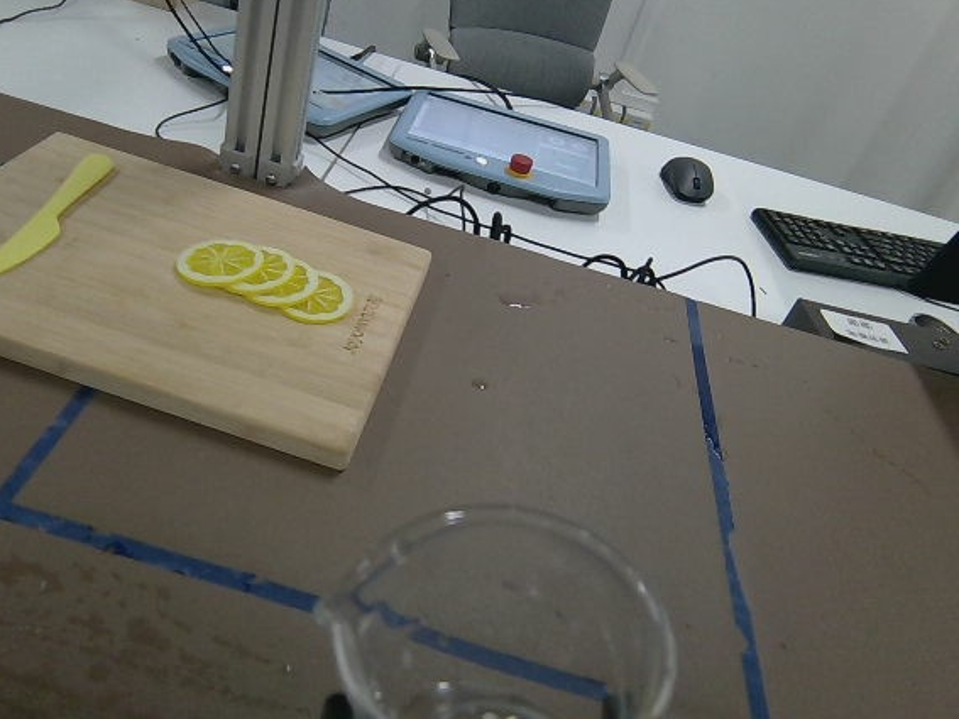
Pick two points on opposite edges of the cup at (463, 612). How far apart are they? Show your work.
Actual span ≈ 18.4 cm
Opposite edges: (315, 612), (663, 612)
Span in the image = 663 − 315 = 348 px
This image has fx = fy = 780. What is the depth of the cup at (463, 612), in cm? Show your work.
Distance = focal length × actual span ÷ span in the image = 780 × 18.4 ÷ 348 = 41.2 cm
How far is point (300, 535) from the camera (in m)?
0.41
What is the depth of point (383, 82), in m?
1.14
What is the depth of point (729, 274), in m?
0.98
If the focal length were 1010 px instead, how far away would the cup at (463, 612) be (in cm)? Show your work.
Distance = focal length × actual span ÷ span in the image = 1010 × 18.4 ÷ 348 = 53.4 cm
